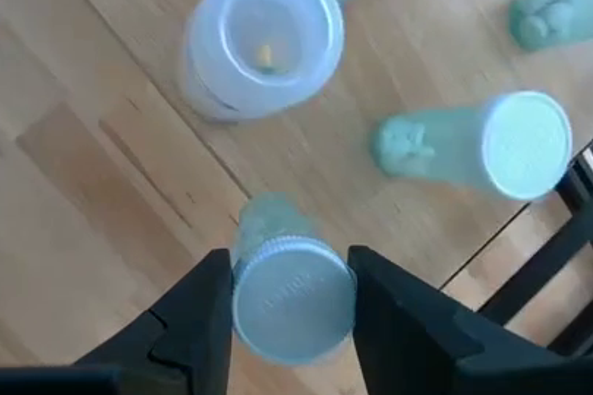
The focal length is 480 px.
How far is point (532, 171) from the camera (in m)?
0.114
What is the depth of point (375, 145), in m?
0.167
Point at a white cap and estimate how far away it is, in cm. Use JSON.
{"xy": [295, 280], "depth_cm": 9.4}
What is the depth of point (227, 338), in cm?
9.2
